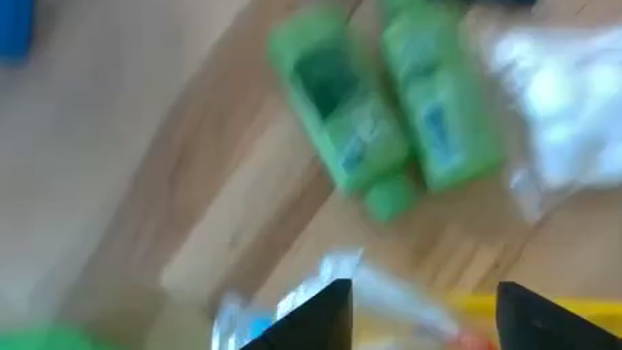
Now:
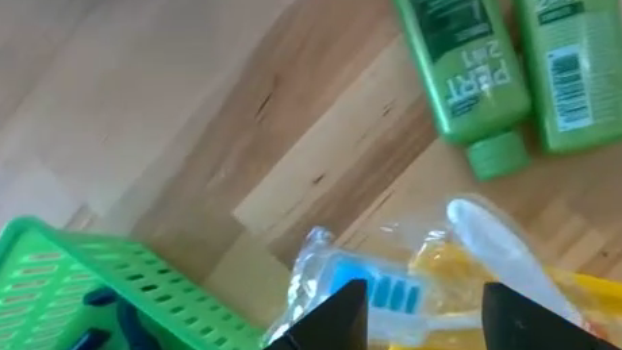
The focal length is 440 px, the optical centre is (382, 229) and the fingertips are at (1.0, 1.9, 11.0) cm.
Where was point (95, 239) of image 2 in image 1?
[15, 328]
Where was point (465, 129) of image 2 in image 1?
[358, 179]
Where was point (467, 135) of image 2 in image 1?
[360, 184]
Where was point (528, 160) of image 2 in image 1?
[417, 197]
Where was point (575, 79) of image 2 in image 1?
[444, 123]
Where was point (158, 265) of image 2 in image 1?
[86, 341]
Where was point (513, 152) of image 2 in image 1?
[403, 192]
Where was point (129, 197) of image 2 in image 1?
[46, 286]
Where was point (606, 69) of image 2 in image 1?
[467, 114]
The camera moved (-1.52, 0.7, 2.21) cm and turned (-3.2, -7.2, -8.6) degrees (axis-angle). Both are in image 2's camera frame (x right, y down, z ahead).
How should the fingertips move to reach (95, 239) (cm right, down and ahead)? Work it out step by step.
Same point in image 1: (15, 328)
Lens distortion: small
Without the rotation = (15, 328) rotated by (3.2, 7.2, 8.6) degrees = (95, 248)
Shift in y = 248 - 239 = 9 px, too small to triangulate
Depth ≈ 17.8 cm
Right of the camera ≈ -11.8 cm
Down from the camera ≈ 0.4 cm
Offset = (right, down, depth) - fingertips = (-11.8, 0.4, 17.8) - (1.0, 1.9, 11.0) = (-12.8, -1.5, 6.8) cm
Would closing now pinch that exact spot? no
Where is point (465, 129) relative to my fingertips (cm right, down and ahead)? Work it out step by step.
Same point in image 1: (358, 179)
Lens distortion: small
Without the rotation = (358, 179) rotated by (3.2, 7.2, 8.6) degrees = (423, 155)
Shift in x = 423 - 465 = -42 px
Pixels from centre = 423 - 382 = 41 px
Depth = (focal length × move right - pixels from centre × move ahead) / shift = (440 × (-1.52) - 41 × 2.21) / (-42) = (-668.8 - 90.61) / (-42) = -759.41 / (-42) = 18.1 cm
Right of the camera = (x - centre x) × depth / focal length = (465 - 382) × 18.1 / 440 = 3.4 cm
Down from the camera = (y - centre y) × depth / focal length = (129 - 229) × 18.1 / 440 = -4.1 cm
Offset = (right, down, depth) - fingertips = (3.4, -4.1, 18.1) - (1.0, 1.9, 11.0) = (2.4, -6.0, 7.1) cm
Would closing now pinch that exact spot? no
